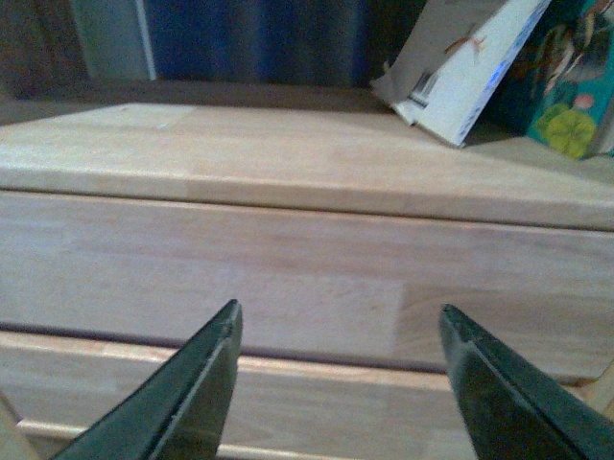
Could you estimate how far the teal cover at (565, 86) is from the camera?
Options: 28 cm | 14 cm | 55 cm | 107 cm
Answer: 28 cm
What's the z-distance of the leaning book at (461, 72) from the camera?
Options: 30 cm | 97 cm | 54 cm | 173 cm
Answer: 30 cm
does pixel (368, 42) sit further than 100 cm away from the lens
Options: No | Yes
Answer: No
